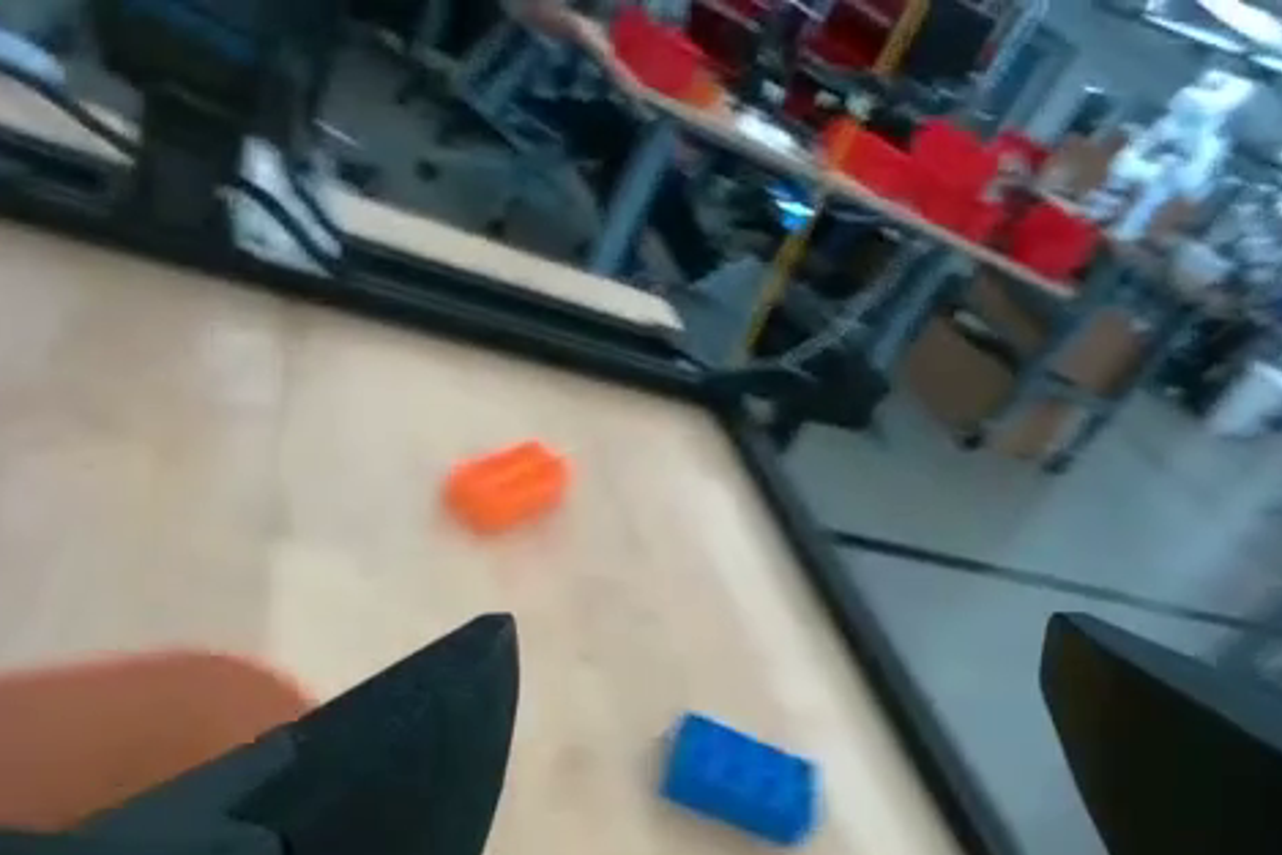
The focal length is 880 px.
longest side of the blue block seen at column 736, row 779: 64 mm.
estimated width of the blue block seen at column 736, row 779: 33 mm.
